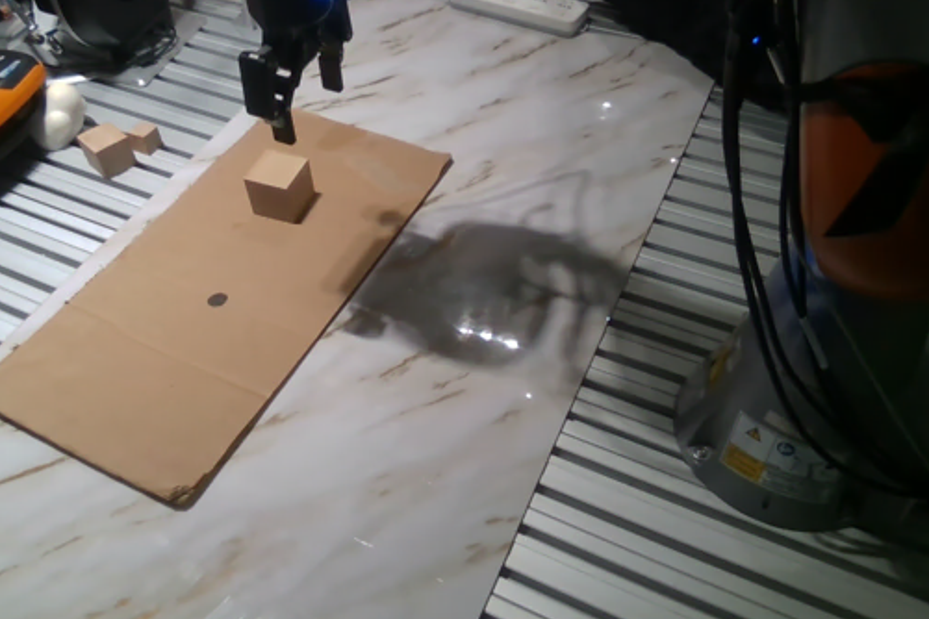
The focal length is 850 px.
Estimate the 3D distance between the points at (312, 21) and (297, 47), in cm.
3.4
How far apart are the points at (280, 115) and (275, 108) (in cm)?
2.2
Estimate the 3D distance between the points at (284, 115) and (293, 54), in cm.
5.6
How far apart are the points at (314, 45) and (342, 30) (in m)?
0.053
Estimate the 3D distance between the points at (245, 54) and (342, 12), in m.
0.128
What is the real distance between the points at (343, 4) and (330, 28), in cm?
3.7
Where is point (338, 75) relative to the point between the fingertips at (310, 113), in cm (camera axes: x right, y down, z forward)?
2.7, -4.0, 0.7
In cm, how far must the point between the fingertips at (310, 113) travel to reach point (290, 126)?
5.2
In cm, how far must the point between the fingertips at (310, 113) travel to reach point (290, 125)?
5.2
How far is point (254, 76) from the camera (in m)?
0.734
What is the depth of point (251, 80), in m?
0.739
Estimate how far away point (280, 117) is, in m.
0.780
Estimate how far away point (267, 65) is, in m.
0.726
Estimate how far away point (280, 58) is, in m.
0.747
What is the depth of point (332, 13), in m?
0.814
